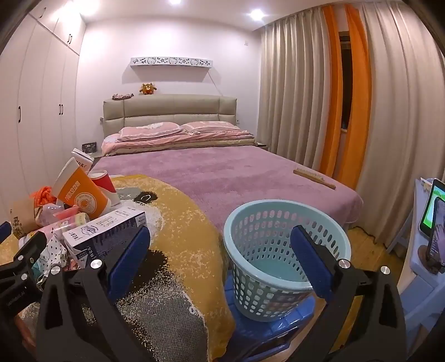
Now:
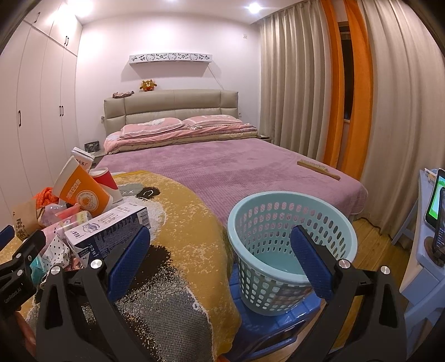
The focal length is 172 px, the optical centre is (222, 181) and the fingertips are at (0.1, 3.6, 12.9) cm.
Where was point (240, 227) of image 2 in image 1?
[235, 234]
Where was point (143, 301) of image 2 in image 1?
[140, 304]
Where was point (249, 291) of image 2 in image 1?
[243, 297]
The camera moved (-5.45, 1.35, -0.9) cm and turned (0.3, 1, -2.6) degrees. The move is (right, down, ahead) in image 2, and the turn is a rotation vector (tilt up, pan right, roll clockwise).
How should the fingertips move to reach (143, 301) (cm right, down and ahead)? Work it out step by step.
Match in image 1: (140, 304)
Lens distortion: too large to triangulate
Depth by eye ≈ 14.4 cm
Right of the camera ≈ -8.9 cm
Down from the camera ≈ 13.6 cm
Offset = (right, down, depth) − fingertips = (-8.9, 13.6, 14.4) − (0.1, 3.6, 12.9) = (-9.0, 10.0, 1.5) cm
Between the fingers? no
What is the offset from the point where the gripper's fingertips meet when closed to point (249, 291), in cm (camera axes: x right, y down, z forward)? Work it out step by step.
Match in image 1: (243, 297)
Lens distortion: too large to triangulate
Depth by eye ≈ 29.8 cm
Right of the camera ≈ 5.7 cm
Down from the camera ≈ 22.7 cm
Offset = (right, down, depth) − fingertips = (5.7, 22.7, 29.8) − (0.1, 3.6, 12.9) = (5.6, 19.1, 16.9) cm
Between the fingers? no
